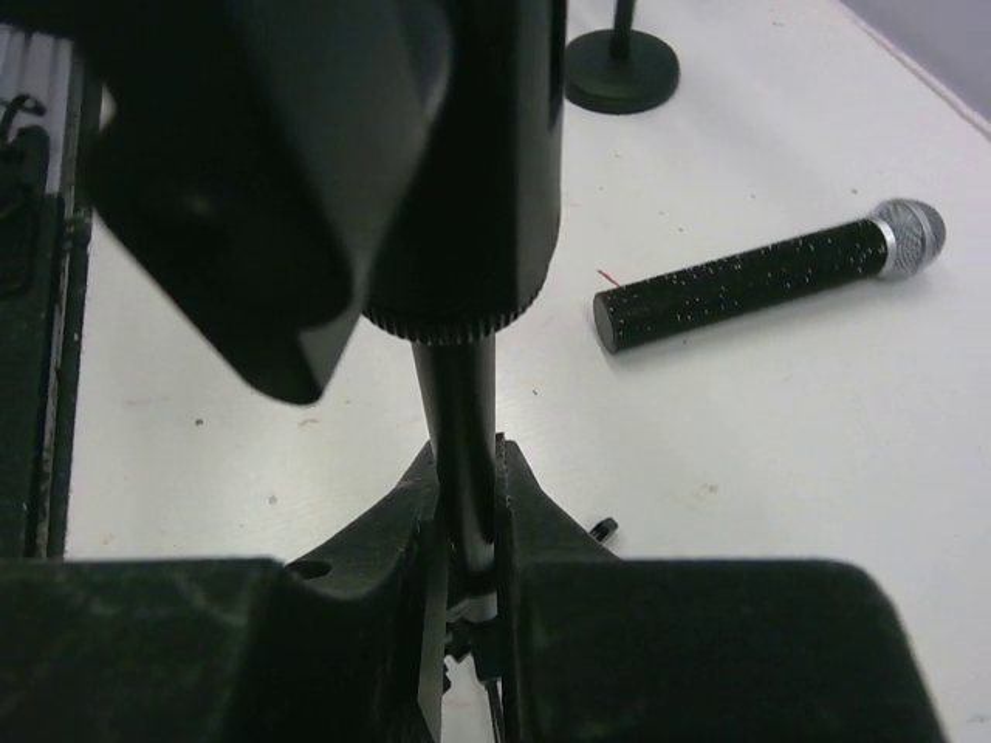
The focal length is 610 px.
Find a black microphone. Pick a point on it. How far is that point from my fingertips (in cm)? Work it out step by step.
Where the fingertips would meet: pixel (474, 455), depth ≈ 14.9 cm
Black microphone: pixel (900, 239), depth ≈ 37.6 cm
Ahead = object depth - fingertip depth = 37.6 - 14.9 = 22.7 cm
Right of the fingertips ≈ 25.7 cm
Down from the fingertips ≈ -10.5 cm
Distance = √(ahead² + right² + down²) = √(22.7² + 25.7² + (-10.5)²) = 35.9 cm
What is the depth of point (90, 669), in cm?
3.0
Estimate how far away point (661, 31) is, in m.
0.579
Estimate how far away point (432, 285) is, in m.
0.081
